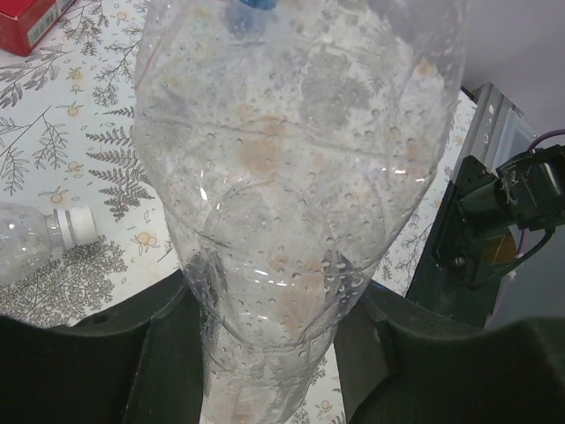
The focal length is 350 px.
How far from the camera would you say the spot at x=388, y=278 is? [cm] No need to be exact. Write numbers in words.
forty centimetres
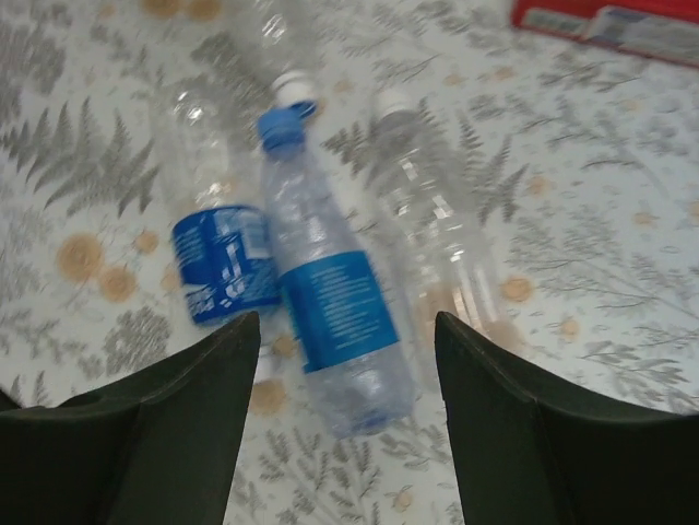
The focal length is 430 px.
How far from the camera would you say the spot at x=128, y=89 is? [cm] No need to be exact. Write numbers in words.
thirty-six centimetres
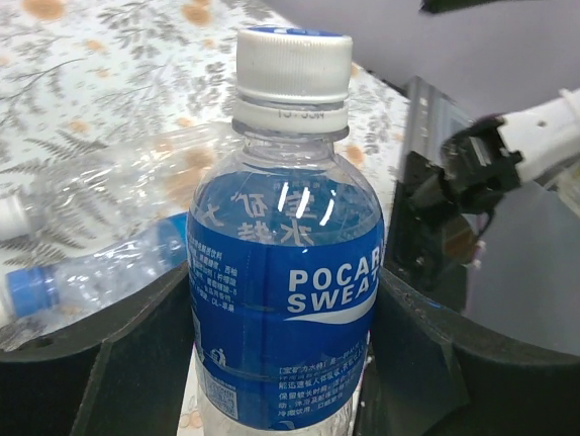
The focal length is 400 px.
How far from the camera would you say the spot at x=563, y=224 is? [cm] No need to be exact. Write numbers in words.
seventy centimetres
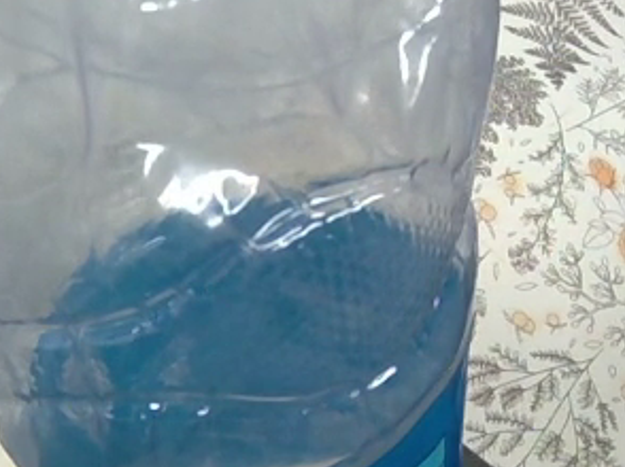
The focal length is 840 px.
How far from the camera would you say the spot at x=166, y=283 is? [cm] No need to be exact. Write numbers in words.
nine centimetres
